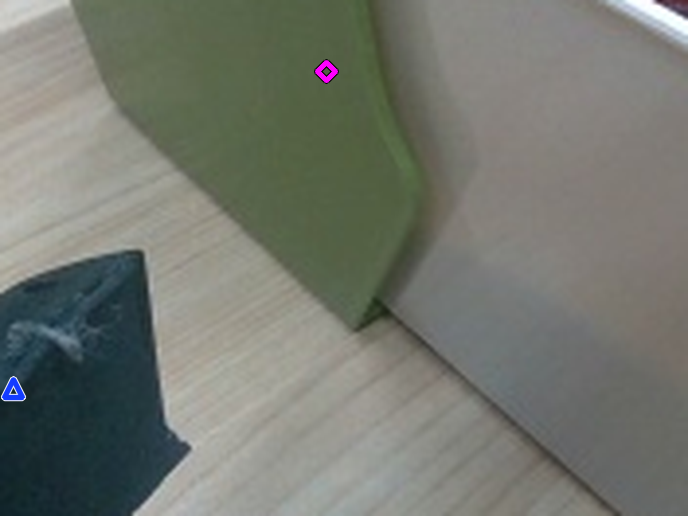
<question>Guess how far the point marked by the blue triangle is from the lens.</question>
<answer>2.7 inches</answer>
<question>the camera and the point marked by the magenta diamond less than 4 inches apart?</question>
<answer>no</answer>
